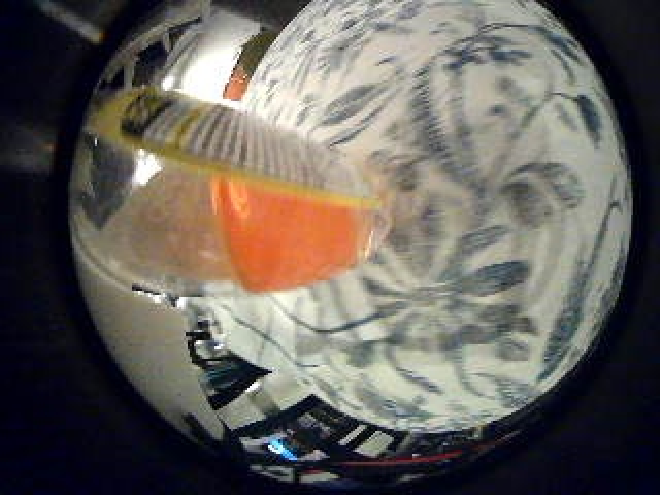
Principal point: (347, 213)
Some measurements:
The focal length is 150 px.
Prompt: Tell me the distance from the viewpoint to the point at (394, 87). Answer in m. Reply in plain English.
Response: Close to 0.083 meters.

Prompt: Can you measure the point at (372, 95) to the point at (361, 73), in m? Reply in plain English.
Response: About 0.030 meters, straight-line.

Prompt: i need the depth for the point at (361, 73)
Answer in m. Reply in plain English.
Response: Maybe 0.099 meters.

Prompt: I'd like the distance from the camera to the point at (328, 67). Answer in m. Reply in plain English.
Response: The point at (328, 67) sits about 0.125 meters away.

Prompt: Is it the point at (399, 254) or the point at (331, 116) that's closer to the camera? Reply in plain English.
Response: That would be the point at (399, 254).

